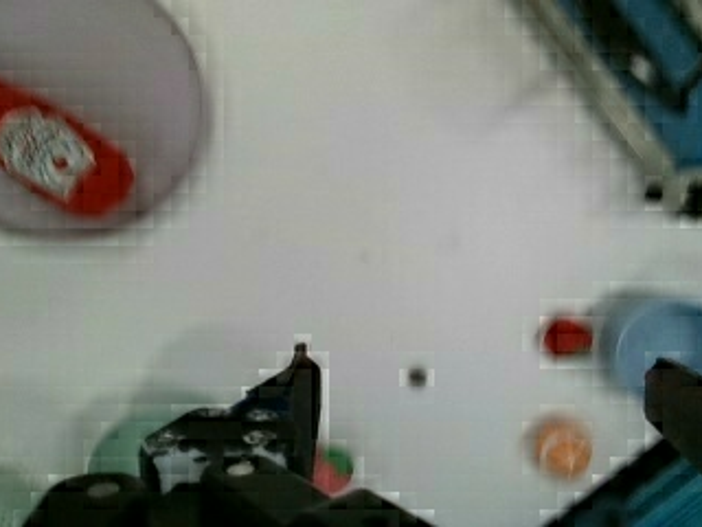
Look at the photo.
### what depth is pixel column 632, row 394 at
It's about 56.4 cm away.

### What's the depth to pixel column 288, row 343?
It's about 55.6 cm away.

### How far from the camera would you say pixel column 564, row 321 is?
About 56.2 cm from the camera.

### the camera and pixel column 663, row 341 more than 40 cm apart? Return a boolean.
True

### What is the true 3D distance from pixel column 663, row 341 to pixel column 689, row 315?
The distance is about 3.0 cm.

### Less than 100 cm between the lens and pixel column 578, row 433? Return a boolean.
True

